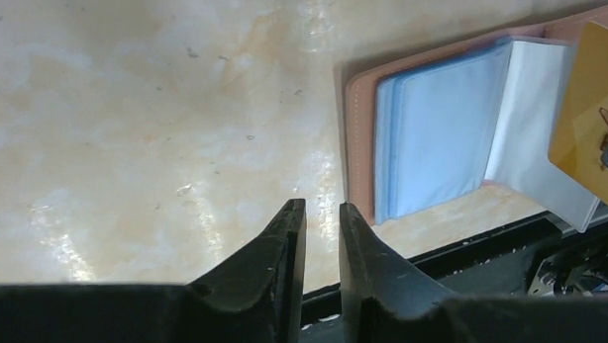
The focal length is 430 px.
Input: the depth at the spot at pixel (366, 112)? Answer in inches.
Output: 7.5 in
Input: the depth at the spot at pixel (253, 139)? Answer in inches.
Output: 7.4 in
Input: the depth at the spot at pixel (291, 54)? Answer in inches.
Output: 6.6 in
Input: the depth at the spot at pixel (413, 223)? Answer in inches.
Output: 10.6 in
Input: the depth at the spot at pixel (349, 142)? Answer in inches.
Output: 7.9 in
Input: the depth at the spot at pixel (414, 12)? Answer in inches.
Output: 6.8 in
